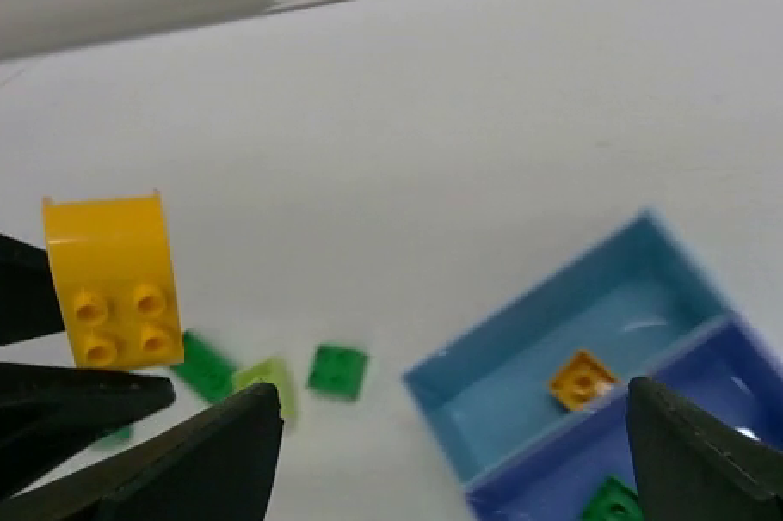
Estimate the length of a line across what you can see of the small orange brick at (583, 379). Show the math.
Actual size ≈ 3.4 cm
Edge pixels: (560, 403), (601, 362)
Size in the image = sqrt((601 - 560)^2 + (403 - 362)^2) = 58 px
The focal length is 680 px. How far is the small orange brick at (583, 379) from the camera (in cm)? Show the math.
Depth = focal length * actual size / size in the image = 680 * 3.4 / 58 = 39.9 cm
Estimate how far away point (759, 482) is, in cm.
8.7
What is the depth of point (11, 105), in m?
0.69
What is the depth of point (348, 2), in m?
0.60
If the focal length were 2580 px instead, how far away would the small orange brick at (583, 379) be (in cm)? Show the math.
Depth = focal length * actual size / size in the image = 2580 * 3.4 / 58 = 151.2 cm
